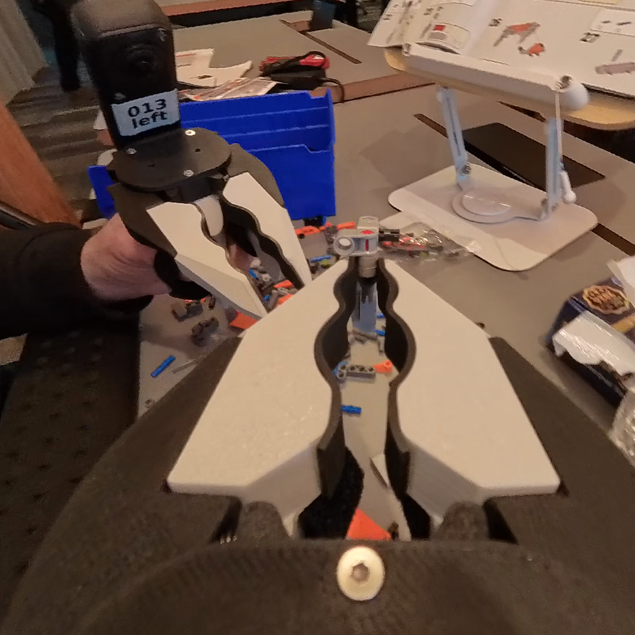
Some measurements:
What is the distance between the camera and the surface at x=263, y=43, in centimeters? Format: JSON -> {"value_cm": 124.7}
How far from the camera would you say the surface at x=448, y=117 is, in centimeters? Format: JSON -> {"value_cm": 46.4}
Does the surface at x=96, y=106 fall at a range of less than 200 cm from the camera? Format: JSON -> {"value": false}
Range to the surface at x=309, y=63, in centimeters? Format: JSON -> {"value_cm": 85.5}
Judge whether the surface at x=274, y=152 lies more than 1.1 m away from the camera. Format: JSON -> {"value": false}
